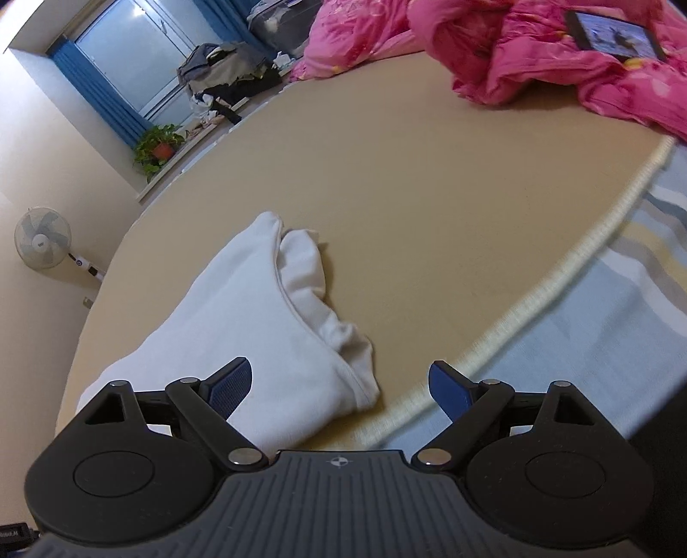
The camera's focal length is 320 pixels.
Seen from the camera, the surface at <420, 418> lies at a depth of 18.8 centimetres.
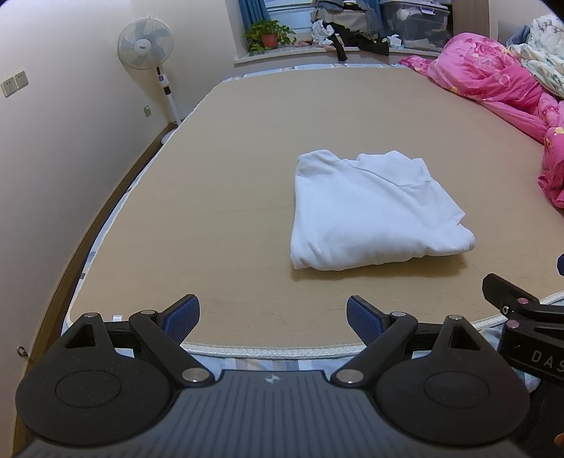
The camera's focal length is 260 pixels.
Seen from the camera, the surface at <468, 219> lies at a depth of 39.0 centimetres.
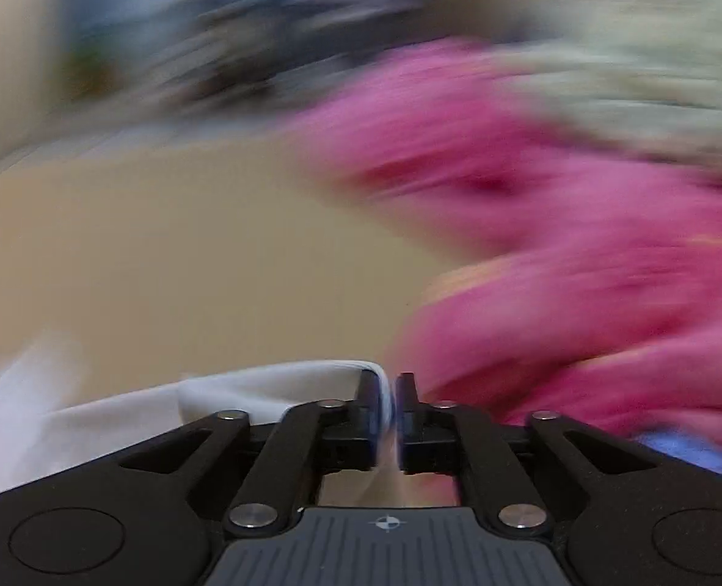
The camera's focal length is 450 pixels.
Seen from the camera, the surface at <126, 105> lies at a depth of 178.5 centimetres.
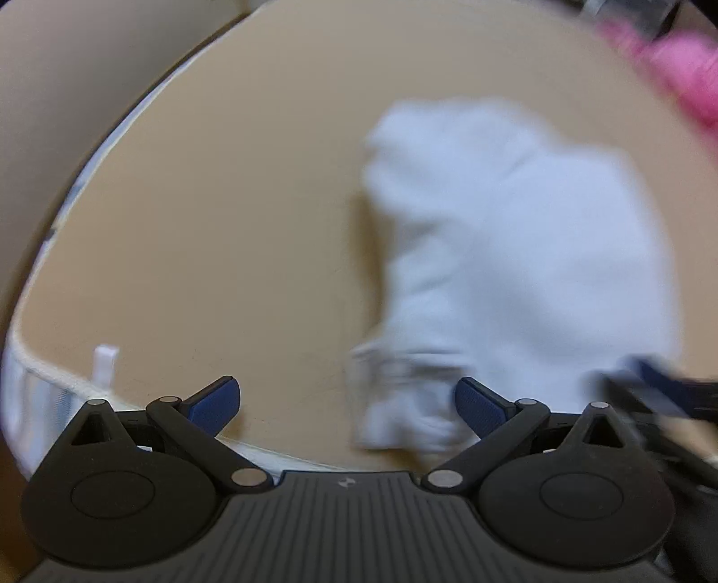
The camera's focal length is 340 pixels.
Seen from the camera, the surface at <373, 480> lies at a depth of 6.3 centimetres.
